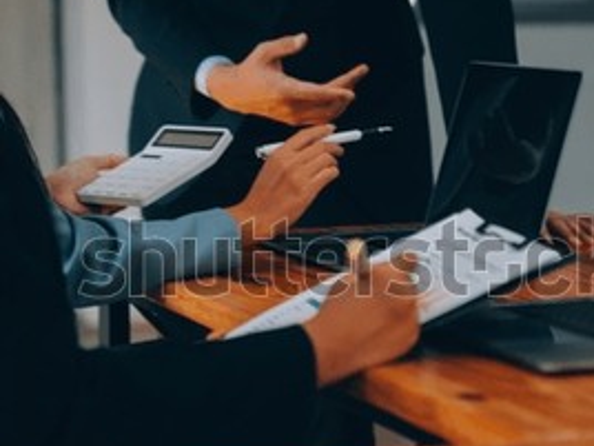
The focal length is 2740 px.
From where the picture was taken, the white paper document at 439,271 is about 2.28 meters away.
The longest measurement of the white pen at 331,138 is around 0.13 meters.
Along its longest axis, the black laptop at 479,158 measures 0.29 meters.
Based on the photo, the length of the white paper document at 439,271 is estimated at 0.27 meters.
